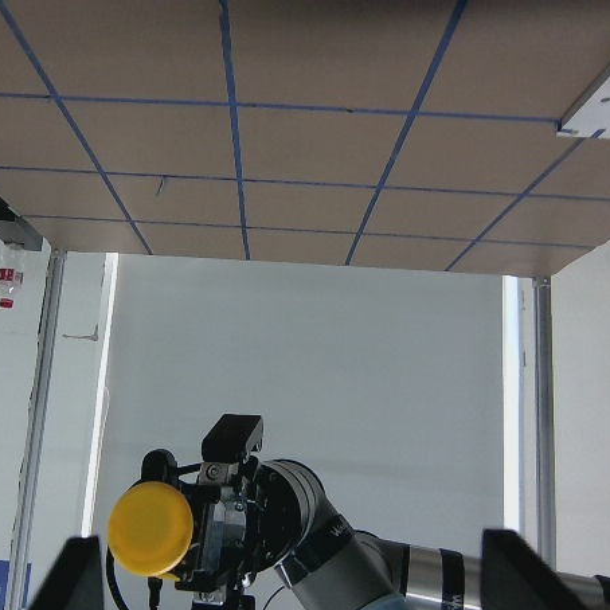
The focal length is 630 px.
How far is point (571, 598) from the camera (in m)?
0.11
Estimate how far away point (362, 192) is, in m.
1.10
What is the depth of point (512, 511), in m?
2.52
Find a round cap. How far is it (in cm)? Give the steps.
Position in the image: (151, 523)
Edges: (119, 560), (183, 496)
Span in pixels = √((183 - 119)² + (560 - 496)²) = 91 px
True span ≈ 5.8 cm
Depth = focal length · true span / span in pixels = 630 · 5.8 / 91 = 40.2 cm
